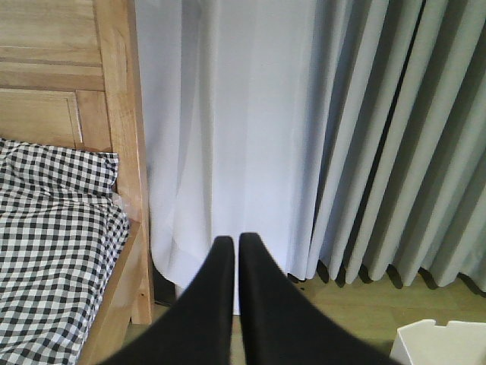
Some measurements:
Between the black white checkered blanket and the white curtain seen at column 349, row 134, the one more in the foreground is the black white checkered blanket.
